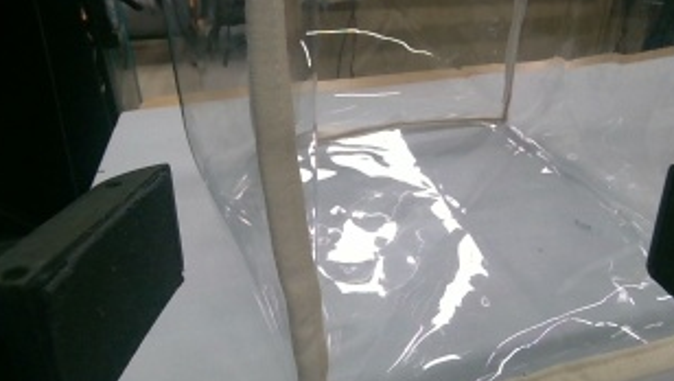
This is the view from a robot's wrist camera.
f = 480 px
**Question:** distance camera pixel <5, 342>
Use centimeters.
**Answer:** 5.8

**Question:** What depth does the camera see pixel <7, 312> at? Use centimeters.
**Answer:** 5.7

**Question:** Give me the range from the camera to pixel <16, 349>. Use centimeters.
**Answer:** 5.8

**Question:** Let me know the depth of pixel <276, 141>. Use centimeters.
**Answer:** 11.5

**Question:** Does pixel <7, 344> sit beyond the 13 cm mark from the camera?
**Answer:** No

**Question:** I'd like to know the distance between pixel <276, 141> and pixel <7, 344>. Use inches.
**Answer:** 2.7

